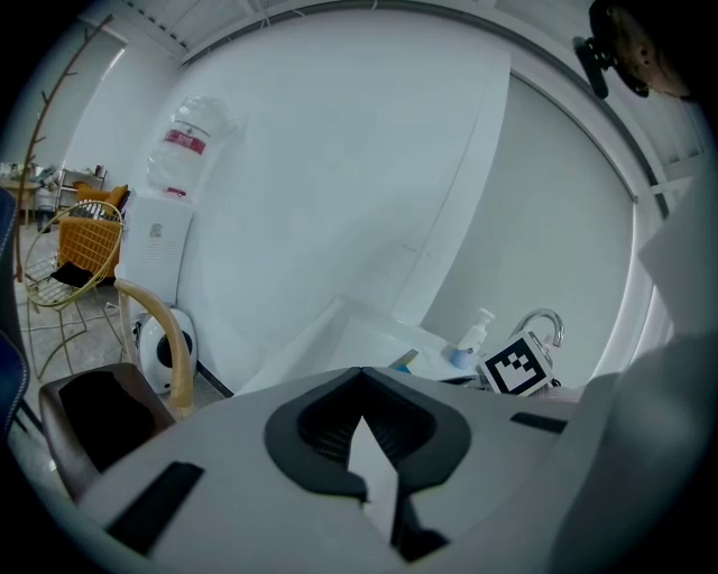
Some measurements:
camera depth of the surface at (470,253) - 572 mm.
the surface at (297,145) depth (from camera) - 482 mm.
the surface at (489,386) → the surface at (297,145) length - 793 mm.
